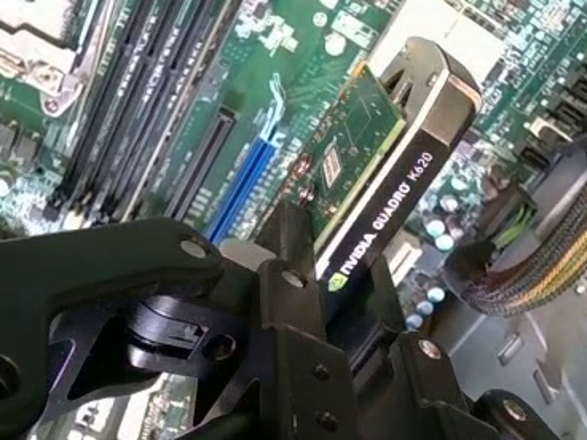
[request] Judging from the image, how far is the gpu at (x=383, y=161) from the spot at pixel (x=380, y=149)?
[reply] 0.1 inches.
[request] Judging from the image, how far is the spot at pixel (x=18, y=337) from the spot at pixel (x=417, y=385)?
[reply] 2.6 inches.
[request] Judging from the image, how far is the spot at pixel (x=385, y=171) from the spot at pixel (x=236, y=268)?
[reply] 1.4 inches.
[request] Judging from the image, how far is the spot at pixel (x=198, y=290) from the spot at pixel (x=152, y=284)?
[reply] 0.5 inches.
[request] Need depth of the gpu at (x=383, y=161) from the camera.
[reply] 5.0 inches.
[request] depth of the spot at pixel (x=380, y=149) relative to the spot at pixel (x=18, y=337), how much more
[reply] 2.3 inches.
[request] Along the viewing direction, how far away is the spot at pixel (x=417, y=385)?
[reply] 4.2 inches.
